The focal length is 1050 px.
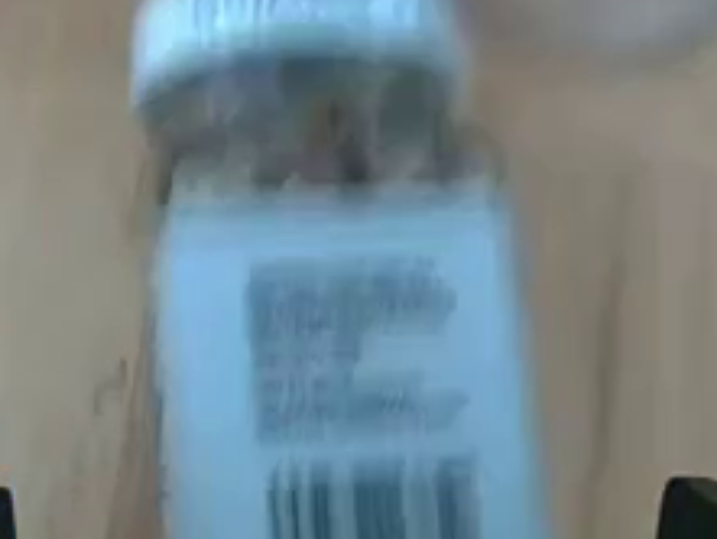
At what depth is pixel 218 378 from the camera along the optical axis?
11.7cm

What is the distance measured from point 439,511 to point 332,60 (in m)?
0.054

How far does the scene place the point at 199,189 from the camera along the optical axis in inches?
4.94

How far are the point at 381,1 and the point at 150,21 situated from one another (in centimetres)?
2.9

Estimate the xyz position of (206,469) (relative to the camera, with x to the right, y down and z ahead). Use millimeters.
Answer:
(-17, 22, 114)

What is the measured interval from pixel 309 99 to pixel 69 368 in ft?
0.191

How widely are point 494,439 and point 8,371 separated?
0.074m

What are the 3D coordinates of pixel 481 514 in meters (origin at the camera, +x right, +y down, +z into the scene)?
(0.014, 0.028, 0.120)

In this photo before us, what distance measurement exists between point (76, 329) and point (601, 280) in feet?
0.281

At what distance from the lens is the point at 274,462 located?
0.116 m

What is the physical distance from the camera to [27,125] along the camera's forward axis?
16.3 cm

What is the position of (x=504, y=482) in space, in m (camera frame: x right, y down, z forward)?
(0.016, 0.024, 0.122)

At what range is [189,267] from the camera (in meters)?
0.121

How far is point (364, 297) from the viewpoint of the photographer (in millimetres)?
123

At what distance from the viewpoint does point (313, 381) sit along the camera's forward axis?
0.392 ft

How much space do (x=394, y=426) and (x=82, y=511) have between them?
0.056m

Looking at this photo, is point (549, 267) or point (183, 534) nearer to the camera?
point (183, 534)

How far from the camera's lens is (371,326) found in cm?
12.3

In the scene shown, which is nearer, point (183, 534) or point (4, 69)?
point (183, 534)

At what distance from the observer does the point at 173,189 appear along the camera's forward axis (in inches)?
4.99
